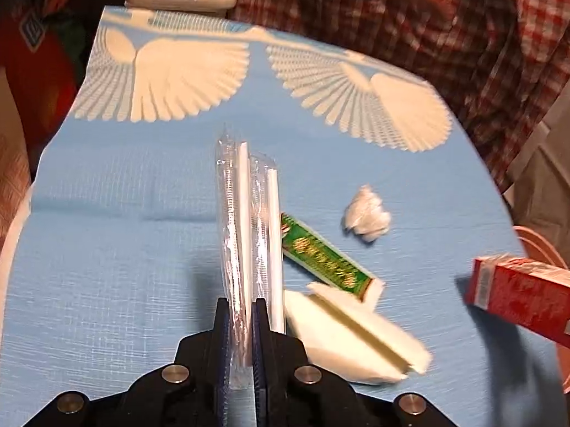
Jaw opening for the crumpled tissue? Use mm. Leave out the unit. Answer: 36
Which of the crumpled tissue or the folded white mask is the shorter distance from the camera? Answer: folded white mask
